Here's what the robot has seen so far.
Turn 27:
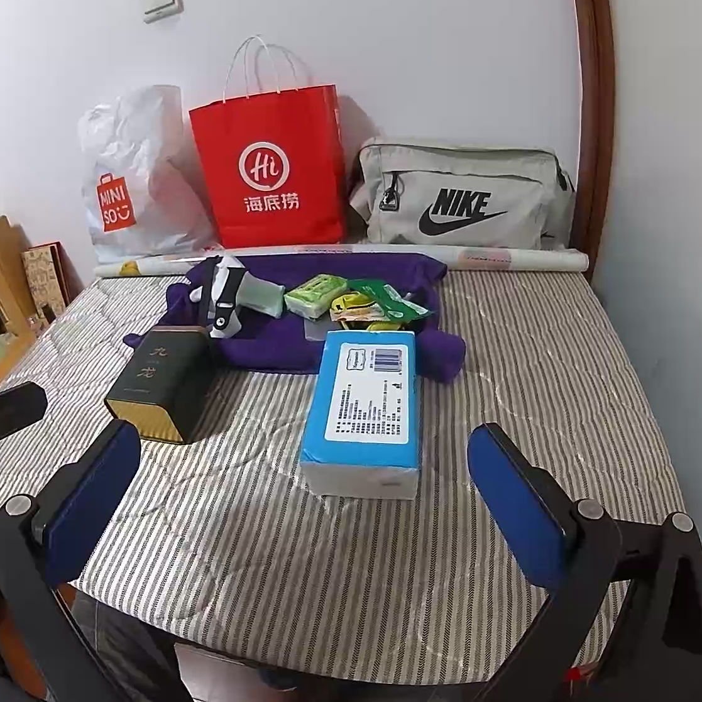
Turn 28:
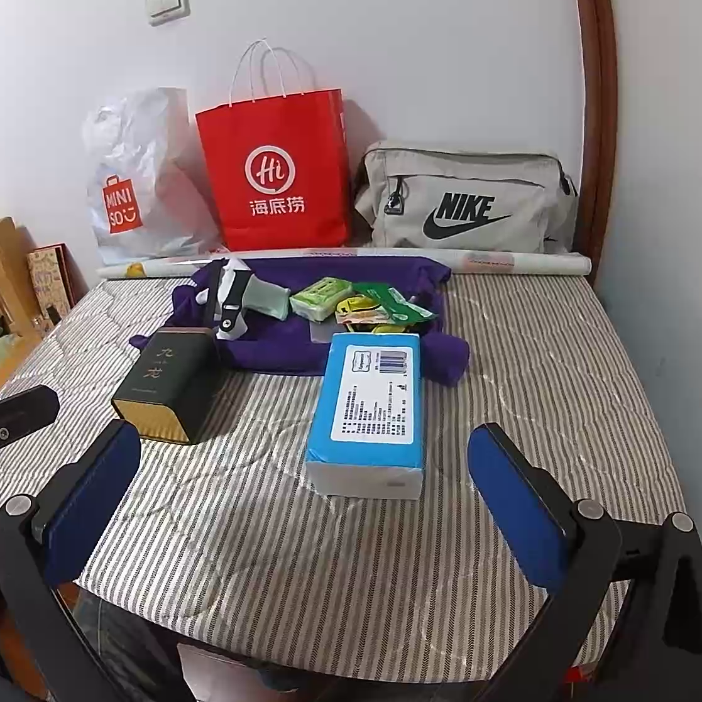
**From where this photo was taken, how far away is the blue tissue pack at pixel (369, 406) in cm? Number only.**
31.1

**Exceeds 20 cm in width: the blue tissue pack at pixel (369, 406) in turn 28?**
No.

